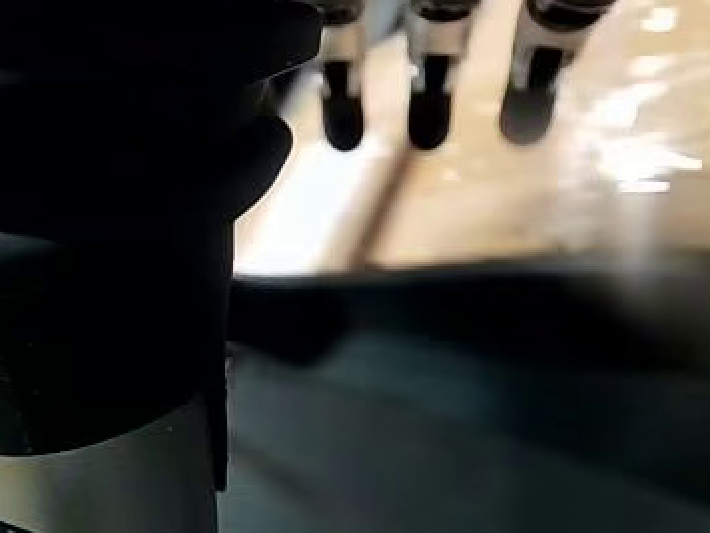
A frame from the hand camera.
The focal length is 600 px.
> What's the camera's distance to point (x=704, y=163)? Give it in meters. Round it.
Roughly 0.13 meters from the viewpoint.
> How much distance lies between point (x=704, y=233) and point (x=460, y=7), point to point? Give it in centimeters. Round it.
Around 7 centimeters.
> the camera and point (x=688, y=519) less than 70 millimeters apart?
no
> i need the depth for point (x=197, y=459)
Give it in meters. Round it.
0.08 meters, roughly.
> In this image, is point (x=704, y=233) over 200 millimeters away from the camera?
no
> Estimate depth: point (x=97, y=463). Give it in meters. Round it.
0.07 meters, roughly.
